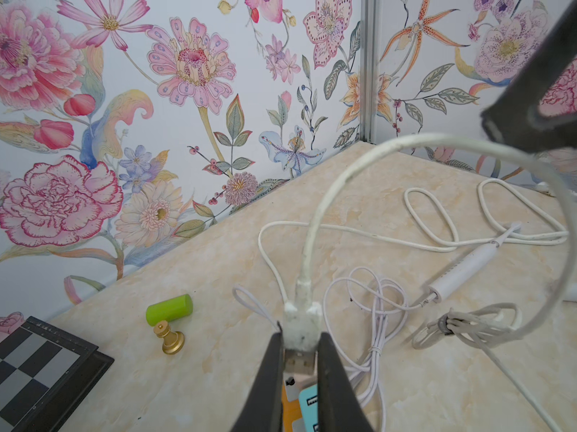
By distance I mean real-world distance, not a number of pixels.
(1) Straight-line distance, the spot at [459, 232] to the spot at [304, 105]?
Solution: 452 millimeters
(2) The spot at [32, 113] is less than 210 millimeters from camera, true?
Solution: No
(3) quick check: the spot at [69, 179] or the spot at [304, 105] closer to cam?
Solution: The spot at [69, 179]
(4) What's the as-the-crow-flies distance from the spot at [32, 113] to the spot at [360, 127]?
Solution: 759 millimeters
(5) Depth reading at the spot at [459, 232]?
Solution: 419 millimeters
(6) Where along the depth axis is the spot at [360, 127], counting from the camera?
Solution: 801 millimeters
